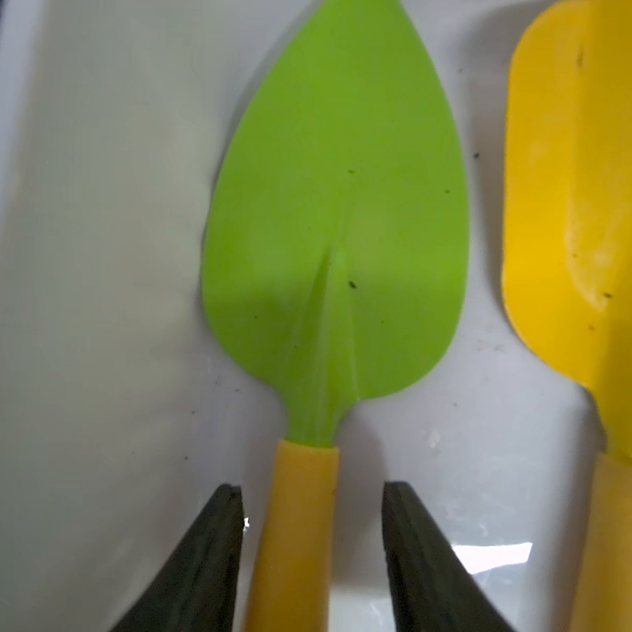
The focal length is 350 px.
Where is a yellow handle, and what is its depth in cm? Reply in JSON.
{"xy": [288, 595], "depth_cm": 8.2}
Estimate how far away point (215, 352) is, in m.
0.105
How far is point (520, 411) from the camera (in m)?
0.099
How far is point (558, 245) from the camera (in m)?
0.091
